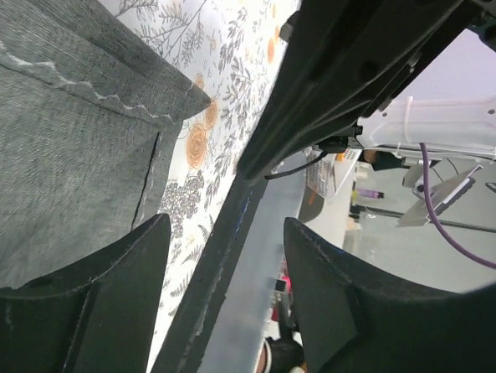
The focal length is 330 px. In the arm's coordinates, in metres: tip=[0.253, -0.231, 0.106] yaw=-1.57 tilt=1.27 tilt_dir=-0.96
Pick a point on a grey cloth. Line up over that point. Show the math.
Grey cloth: pixel (78, 111)
Going straight down, the gripper lands at: (83, 198)
Error right in the picture: about 0.002 m
Error up in the picture: about 0.047 m
Picture right, in the arm's axes = (cos(yaw), sin(yaw)) = (cos(-1.57), sin(-1.57)) = (0.001, -1.000)
Picture up, in the arm's axes = (-sin(yaw), cos(yaw)) = (1.000, 0.001)
Move = error right * picture right + error up * picture up = 0.002 * (0.001, -1.000) + 0.047 * (1.000, 0.001) = (0.047, -0.002) m
Goal = tip + move = (0.253, -0.231) + (0.047, -0.002) = (0.300, -0.233) m
Distance to move = sqrt(0.047^2 + (-0.002)^2) = 0.047 m
Lined up before moving (within 0.02 m)? 0.047 >= 0.02, so no
